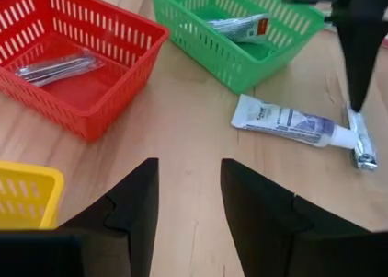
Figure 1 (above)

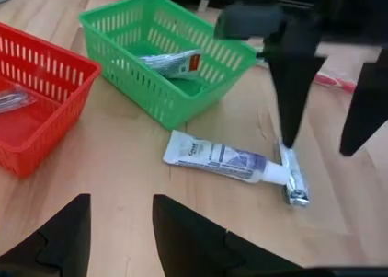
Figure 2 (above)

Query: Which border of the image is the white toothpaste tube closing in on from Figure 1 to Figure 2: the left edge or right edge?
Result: left edge
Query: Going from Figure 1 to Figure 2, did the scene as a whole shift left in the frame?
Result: yes
